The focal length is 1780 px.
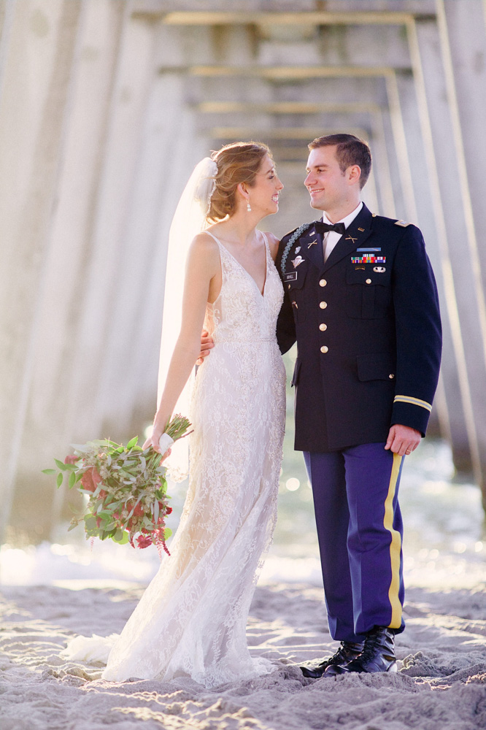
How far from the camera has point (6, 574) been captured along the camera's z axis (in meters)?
12.9

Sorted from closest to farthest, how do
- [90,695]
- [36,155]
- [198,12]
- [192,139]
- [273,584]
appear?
[90,695]
[273,584]
[36,155]
[198,12]
[192,139]

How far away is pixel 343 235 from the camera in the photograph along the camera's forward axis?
26.3 feet

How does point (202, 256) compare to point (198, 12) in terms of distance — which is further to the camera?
point (198, 12)

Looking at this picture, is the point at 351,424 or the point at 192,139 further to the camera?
the point at 192,139

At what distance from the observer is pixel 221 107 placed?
36.1 metres

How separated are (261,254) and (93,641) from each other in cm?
202

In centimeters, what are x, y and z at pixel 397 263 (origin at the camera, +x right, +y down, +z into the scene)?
(67, -44, 777)

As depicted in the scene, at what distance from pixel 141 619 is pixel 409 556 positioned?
27.1 ft

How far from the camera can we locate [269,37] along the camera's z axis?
91.6 ft

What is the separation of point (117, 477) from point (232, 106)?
93.8 feet

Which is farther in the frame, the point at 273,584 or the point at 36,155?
the point at 36,155

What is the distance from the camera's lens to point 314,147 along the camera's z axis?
8.21 m

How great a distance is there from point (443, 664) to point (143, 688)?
4.94ft

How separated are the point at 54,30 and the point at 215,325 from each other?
7.16 m

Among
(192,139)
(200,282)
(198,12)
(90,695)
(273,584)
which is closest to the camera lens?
(90,695)

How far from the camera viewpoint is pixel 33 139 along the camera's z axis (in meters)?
14.5

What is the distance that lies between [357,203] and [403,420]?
1.28 metres

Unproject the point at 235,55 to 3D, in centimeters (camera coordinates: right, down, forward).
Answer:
(-12, -487, 2795)

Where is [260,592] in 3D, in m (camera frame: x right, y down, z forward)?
(0.11, 1.51, 11.79)

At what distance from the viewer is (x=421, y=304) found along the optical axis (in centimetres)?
755

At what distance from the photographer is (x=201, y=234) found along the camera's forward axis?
322 inches

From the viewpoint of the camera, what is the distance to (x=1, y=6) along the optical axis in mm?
9618
